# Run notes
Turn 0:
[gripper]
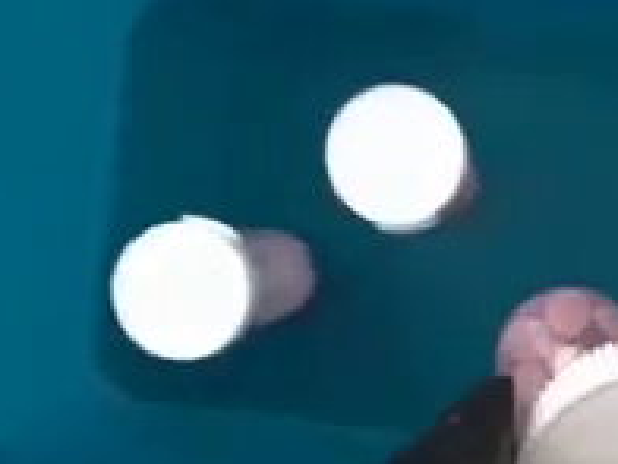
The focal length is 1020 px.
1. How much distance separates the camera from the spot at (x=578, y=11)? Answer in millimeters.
The spot at (x=578, y=11) sits about 239 mm away.
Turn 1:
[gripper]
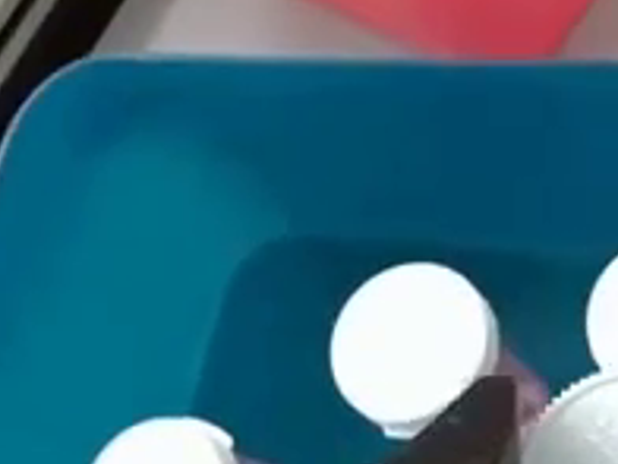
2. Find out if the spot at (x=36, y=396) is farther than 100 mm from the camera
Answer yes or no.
Yes
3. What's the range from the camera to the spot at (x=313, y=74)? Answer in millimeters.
Estimated at 191 mm.
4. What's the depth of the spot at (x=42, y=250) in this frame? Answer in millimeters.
Approximately 223 mm.
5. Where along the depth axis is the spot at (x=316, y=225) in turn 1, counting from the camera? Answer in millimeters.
Roughly 252 mm.
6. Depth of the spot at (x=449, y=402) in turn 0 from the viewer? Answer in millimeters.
About 254 mm.
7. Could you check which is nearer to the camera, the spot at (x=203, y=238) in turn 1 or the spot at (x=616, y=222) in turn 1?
Pretty sure it's the spot at (x=616, y=222) in turn 1.
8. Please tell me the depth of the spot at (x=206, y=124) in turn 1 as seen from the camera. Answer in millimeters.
Its depth is about 221 mm.
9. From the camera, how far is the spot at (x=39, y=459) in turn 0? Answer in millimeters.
About 239 mm from the camera.
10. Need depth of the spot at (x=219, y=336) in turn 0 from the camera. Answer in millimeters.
It's 202 mm away.
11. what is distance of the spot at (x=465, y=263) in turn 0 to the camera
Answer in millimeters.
Depth: 253 mm.
